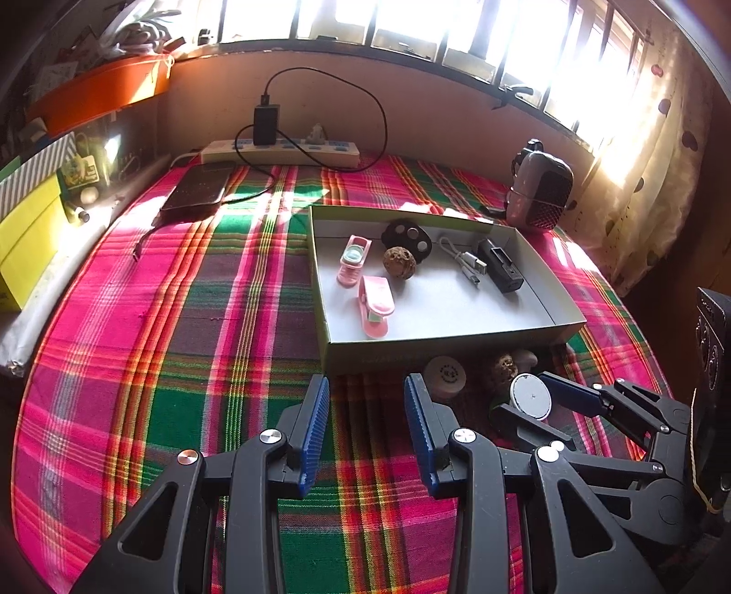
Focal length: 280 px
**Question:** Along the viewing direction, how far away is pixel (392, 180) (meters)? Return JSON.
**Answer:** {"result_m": 0.399}

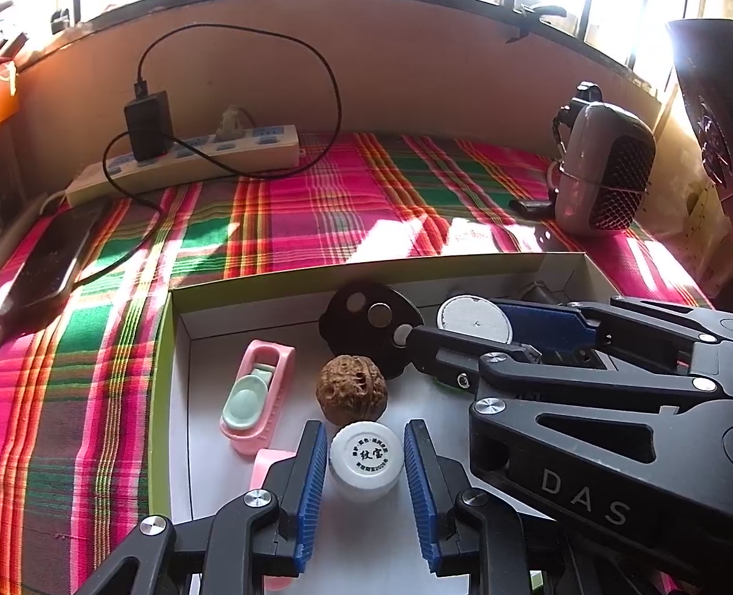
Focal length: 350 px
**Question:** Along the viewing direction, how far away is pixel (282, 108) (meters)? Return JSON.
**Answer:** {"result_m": 0.380}

